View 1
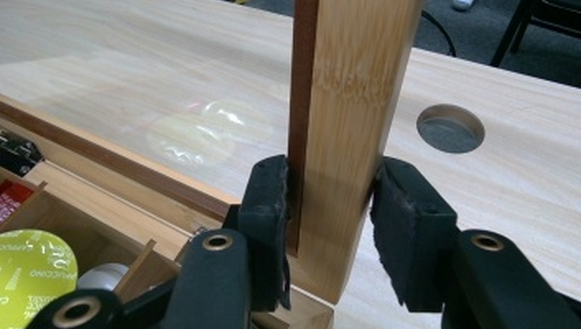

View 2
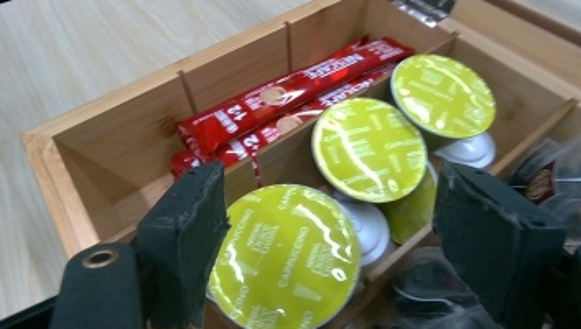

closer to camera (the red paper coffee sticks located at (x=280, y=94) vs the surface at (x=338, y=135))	surface at (x=338, y=135)
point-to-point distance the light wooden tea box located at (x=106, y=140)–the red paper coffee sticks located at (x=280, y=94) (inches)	3.7
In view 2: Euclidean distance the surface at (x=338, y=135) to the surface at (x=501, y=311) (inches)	4.1
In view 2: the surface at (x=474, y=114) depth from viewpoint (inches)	6.7
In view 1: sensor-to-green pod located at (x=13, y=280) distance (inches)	5.9
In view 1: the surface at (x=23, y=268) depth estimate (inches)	6.0
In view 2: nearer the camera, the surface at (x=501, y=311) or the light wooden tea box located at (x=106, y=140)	surface at (x=501, y=311)
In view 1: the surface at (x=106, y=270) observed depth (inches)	7.3
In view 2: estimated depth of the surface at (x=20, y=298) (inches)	7.8
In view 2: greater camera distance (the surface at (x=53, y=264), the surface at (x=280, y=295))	surface at (x=53, y=264)
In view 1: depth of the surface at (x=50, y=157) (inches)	7.2
